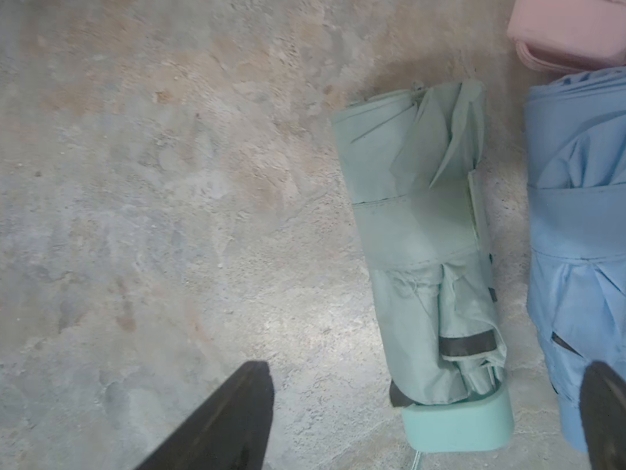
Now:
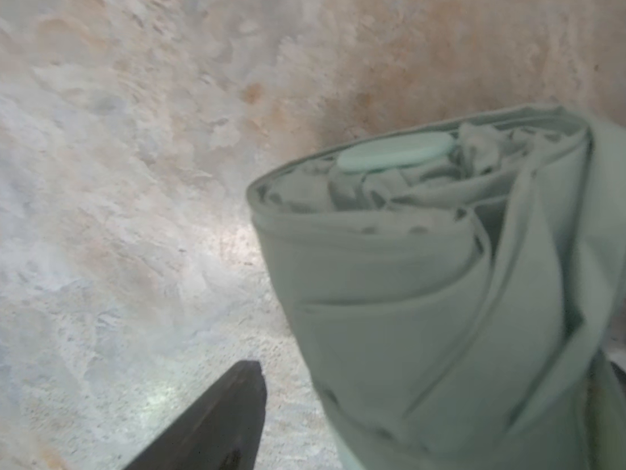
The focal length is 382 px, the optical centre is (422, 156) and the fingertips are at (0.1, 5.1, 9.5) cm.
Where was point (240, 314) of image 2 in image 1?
[312, 206]
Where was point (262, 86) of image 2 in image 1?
[333, 86]
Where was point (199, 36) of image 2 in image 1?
[307, 66]
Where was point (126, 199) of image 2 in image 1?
[263, 144]
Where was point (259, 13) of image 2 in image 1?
[333, 56]
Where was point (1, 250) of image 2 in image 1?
[196, 176]
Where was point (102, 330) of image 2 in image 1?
[238, 221]
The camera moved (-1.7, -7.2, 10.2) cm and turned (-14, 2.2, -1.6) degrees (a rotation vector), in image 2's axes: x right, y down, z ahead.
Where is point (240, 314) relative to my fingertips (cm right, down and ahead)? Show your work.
In image 1: (312, 206)
Lens distortion: small
Corrected for the turn = (312, 206) rotated by (14, -2.2, 1.6) degrees = (296, 109)
Shift in y = 109 − 314 = -205 px
Pixels from centre = 109 − 156 = -47 px
Depth = (focal length × move down − pixels from centre × move ahead) ÷ shift = (382 × (-7.2) − (-47) × 10.2) ÷ (-205) = (-2750.4 − (-479.4)) ÷ (-205) = -2271 ÷ (-205) = 11.1 cm
Right of the camera ≈ -5.3 cm
Down from the camera ≈ 4.3 cm
From the fingertips = (right, down, depth) − fingertips = (-5.3, 4.3, 11.1) − (0.1, 5.1, 9.5) = (-5.4, -0.8, 1.6) cm
Between the fingers? no
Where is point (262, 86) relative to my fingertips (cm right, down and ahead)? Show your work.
In image 1: (333, 86)
Lens distortion: small
Corrected for the turn = (333, 86) rotated by (14, -2.2, 1.6) degrees = (313, -21)
Shift in y = -21 − 86 = -107 px
Pixels from centre = -21 − 156 = -177 px
Depth = (focal length × move down − pixels from centre × move ahead) ÷ shift = (382 × (-7.2) − (-177) × 10.2) ÷ (-107) = (-2750.4 − (-1805.4)) ÷ (-107) = -945 ÷ (-107) = 8.8 cm
Right of the camera = (x − centre x) × depth ÷ focal length = (262 − 422) × 8.8 ÷ 382 = -3.7 cm
Down from the camera = (y − centre y) × depth ÷ focal length = (86 − 156) × 8.8 ÷ 382 = -1.6 cm
From the fingertips = (right, down, depth) − fingertips = (-3.7, -1.6, 8.8) − (0.1, 5.1, 9.5) = (-3.8, -6.7, -0.7) cm
Between the fingers? no
